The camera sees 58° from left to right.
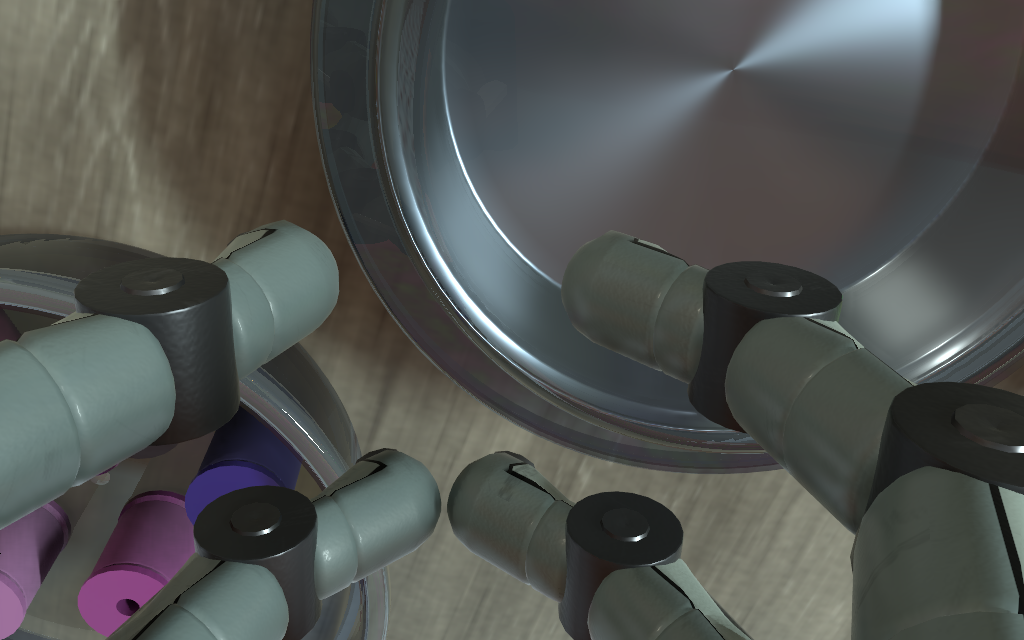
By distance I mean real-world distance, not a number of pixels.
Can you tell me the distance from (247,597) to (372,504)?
0.023 meters

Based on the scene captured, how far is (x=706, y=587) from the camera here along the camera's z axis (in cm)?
28.6

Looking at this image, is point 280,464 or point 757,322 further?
point 280,464

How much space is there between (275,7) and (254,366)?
0.119 m

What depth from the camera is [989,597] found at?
0.198ft

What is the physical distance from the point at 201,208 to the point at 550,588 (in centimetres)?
14.0

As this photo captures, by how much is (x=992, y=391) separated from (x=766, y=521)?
7.79 inches

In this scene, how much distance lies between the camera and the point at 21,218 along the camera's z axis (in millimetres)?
222

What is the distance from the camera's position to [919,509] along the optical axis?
0.235 ft

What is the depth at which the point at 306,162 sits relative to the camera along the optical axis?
0.715 ft

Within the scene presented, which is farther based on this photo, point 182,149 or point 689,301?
point 182,149

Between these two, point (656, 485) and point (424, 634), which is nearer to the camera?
point (656, 485)

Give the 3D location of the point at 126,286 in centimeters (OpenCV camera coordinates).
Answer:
(-4.2, -0.4, 9.9)

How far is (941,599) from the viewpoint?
0.062 meters

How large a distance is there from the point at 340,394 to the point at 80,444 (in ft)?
0.526

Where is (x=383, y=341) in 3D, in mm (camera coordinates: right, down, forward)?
(-34, 6, 241)

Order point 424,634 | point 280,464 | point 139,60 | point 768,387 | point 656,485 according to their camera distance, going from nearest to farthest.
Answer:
point 768,387 < point 139,60 < point 280,464 < point 656,485 < point 424,634

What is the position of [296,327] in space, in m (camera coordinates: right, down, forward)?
(-0.027, 0.001, 0.115)

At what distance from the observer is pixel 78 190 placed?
219mm

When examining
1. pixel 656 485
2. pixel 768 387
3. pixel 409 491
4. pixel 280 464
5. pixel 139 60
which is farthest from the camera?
pixel 656 485

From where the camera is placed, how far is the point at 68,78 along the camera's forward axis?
20.7 centimetres

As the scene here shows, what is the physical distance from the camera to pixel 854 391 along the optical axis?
0.089 meters
